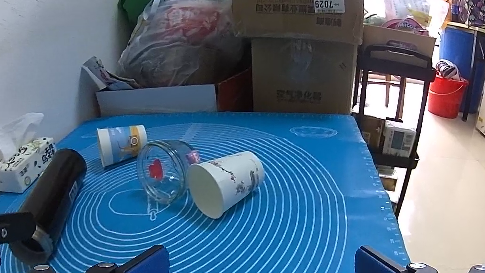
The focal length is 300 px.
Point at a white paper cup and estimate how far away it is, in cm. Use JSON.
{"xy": [218, 183], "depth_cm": 32.1}
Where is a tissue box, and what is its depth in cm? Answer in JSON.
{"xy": [14, 174], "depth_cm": 38.1}
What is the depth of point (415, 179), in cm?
128.0
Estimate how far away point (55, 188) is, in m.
0.32
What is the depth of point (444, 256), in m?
0.88
